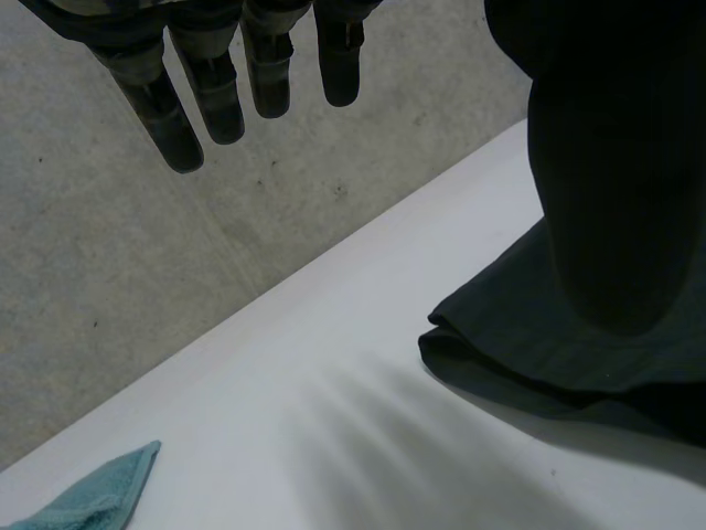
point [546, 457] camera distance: 7.8 inches
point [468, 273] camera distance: 15.5 inches
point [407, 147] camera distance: 31.0 inches
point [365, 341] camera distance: 14.9 inches
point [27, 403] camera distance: 22.9 inches
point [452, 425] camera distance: 9.6 inches
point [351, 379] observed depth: 13.3 inches
